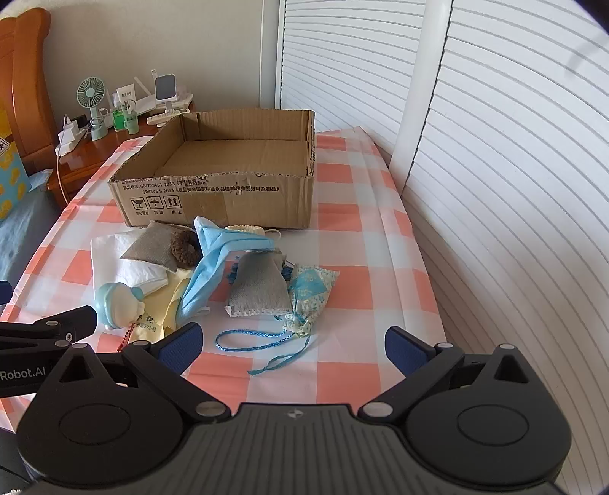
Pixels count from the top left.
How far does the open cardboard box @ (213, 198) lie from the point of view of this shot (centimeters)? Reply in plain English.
Depth: 30.0 cm.
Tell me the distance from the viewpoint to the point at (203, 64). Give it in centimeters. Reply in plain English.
The point at (203, 64) sits about 80.5 cm away.
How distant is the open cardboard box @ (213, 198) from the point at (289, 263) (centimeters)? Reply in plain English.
11.1 cm
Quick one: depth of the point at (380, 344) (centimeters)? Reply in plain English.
About 25.1 cm.
